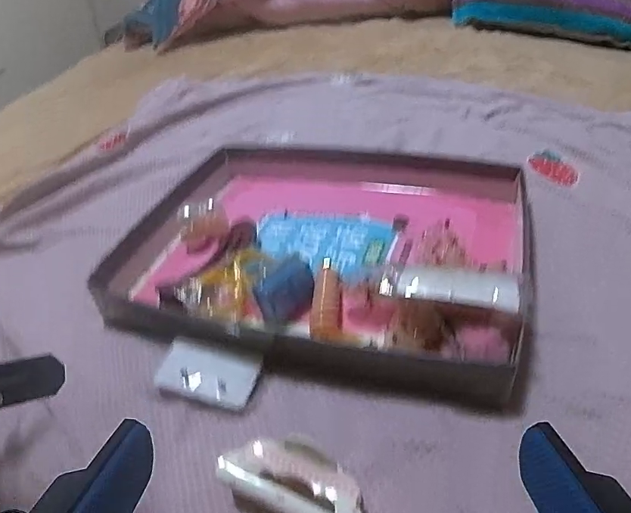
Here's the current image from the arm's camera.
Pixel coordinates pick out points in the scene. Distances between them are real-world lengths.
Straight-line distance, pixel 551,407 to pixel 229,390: 18.9 centimeters.
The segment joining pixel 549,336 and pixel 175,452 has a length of 24.3 centimeters.
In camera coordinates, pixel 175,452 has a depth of 24.1 centimeters.
